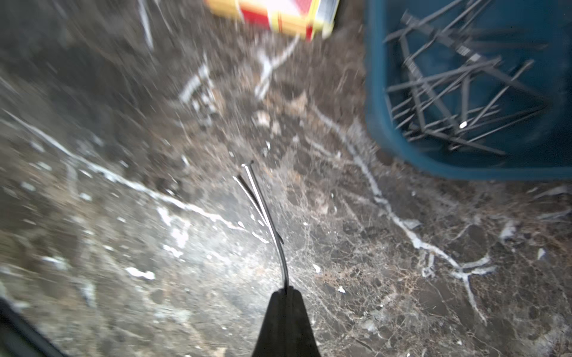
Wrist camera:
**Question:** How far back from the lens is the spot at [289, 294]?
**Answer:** 8.8 cm

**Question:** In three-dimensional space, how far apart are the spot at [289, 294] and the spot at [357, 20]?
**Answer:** 19.4 cm

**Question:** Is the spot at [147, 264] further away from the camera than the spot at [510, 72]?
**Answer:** Yes

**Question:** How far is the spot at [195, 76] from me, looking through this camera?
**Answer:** 18.3 cm

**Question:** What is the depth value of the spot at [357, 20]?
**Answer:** 16.4 cm

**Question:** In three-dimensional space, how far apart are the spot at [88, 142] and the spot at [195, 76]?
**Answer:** 12.9 cm

